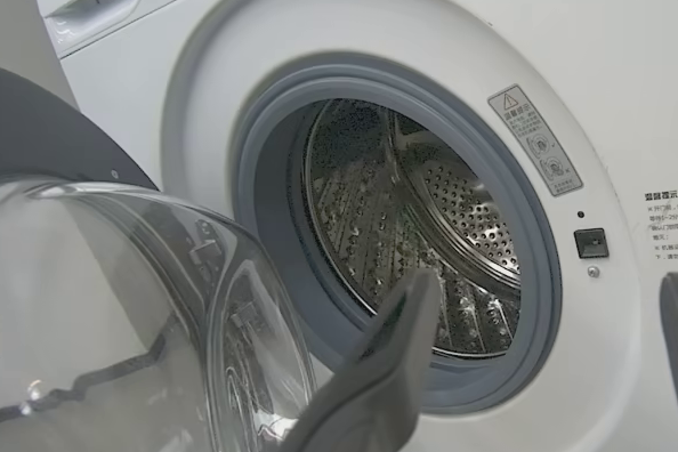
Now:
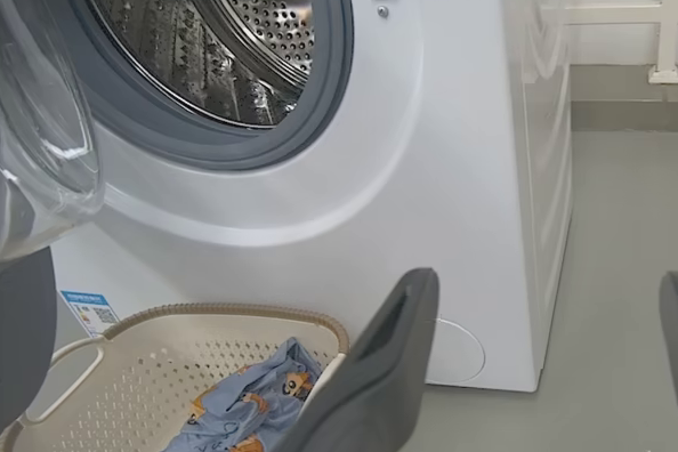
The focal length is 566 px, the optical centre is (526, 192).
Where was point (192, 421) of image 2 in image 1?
out of view
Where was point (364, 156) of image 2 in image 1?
[577, 411]
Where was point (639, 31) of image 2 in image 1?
out of view
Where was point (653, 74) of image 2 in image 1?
out of view
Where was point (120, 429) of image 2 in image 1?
out of view
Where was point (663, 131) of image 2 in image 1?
out of view
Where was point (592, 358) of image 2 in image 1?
out of view
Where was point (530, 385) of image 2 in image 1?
out of view
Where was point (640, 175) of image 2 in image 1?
out of view
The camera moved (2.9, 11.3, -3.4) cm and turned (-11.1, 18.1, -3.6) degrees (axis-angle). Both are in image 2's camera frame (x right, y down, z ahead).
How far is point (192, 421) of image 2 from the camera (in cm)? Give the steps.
Match in image 1: out of view, so can't triangulate
Depth: about 52.6 cm
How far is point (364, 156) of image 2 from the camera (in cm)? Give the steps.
Match in image 1: (577, 411)
Lens distortion: small
Corrected for the turn = (577, 411) rotated by (11.1, -18.1, 3.6) degrees = (387, 292)
Parallax in y = 292 - 156 = 136 px
Pixels from centre = 292 - 192 = 100 px
Depth = (focal length * move down - pixels from centre * move ahead) / parallax = (566 * 11.3 - 100 * (-3.4)) / 136 = (6395.8 - (-340)) / 136 = 6735.8 / 136 = 49.5 cm
